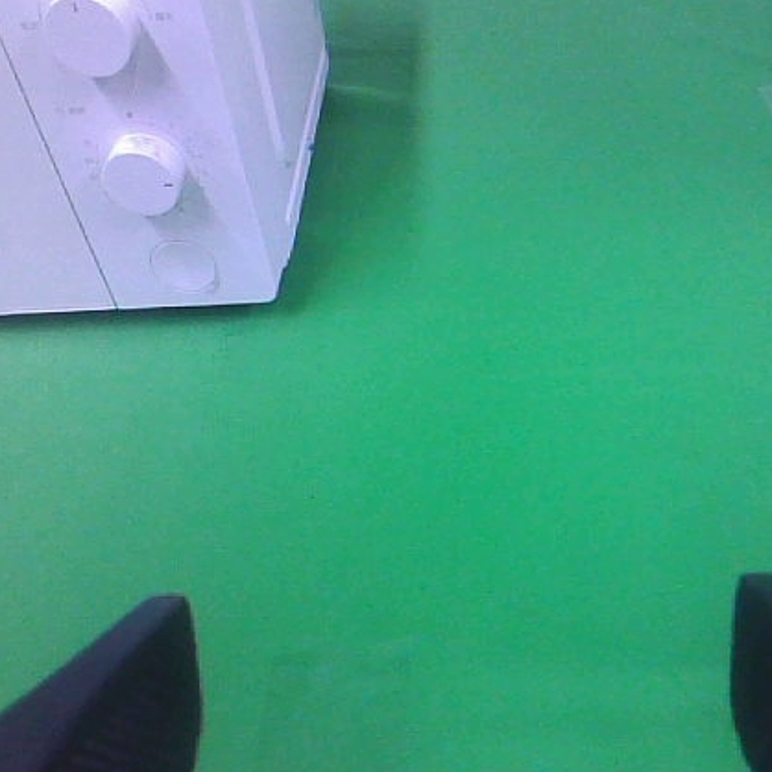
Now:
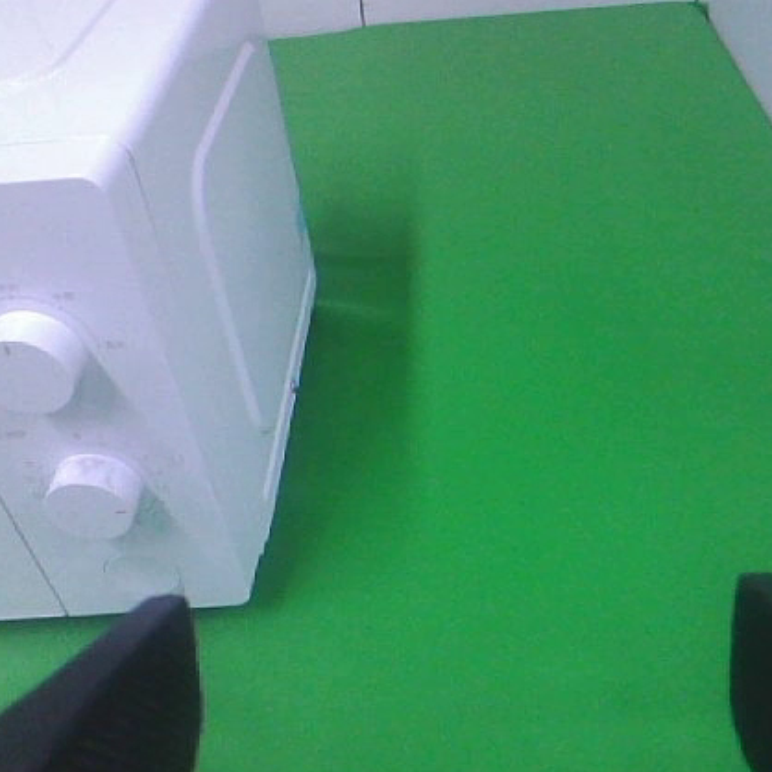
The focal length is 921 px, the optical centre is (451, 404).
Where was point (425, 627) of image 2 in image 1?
[428, 327]
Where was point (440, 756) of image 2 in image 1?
[440, 414]
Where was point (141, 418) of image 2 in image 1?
[184, 97]
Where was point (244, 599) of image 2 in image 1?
[271, 298]
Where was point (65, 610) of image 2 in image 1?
[115, 303]
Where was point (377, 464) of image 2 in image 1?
[385, 208]
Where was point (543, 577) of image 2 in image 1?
[532, 292]
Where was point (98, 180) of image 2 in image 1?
out of view
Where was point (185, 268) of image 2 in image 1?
out of view
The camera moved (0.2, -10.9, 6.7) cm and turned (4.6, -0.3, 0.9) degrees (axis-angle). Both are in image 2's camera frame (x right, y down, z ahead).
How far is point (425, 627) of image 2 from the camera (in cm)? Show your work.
Same point in image 1: (428, 327)
Lens distortion: small
Without the rotation = (428, 327) rotated by (-4.6, 0.3, -0.9) degrees = (432, 401)
Disparity in y = 401 - 627 = -226 px
Pixels from centre = 401 - 404 = -3 px
Depth = (focal length × move down - pixels from centre × move ahead) / disparity = (921 × (-10.9) - (-3) × 6.7) / (-226) = (-10038.9 - (-20.1)) / (-226) = -10018.8 / (-226) = 44.3 cm
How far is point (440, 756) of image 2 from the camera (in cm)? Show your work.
Same point in image 1: (440, 414)
Lens distortion: small
Without the rotation = (440, 414) rotated by (-4.6, 0.3, -0.9) degrees = (446, 488)
Disparity in y = 488 - 756 = -268 px
Pixels from centre = 488 - 404 = 84 px
Depth = (focal length × move down - pixels from centre × move ahead) / disparity = (921 × (-10.9) - 84 × 6.7) / (-268) = (-10038.9 - 562.8) / (-268) = -10601.7 / (-268) = 39.6 cm
